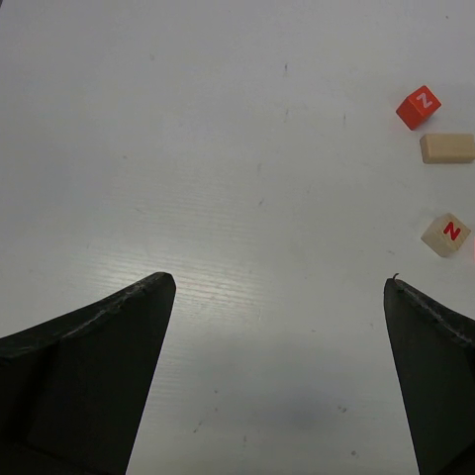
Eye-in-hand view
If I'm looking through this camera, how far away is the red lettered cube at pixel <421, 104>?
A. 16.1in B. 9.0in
A

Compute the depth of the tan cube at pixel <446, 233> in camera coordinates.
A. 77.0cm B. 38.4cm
B

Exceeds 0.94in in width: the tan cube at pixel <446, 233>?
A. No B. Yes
B

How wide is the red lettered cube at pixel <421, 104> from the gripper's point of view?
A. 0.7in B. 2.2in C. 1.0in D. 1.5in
D

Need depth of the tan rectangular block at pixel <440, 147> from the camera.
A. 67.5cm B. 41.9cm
B

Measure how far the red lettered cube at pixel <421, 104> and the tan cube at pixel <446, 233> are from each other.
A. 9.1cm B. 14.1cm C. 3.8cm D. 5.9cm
B

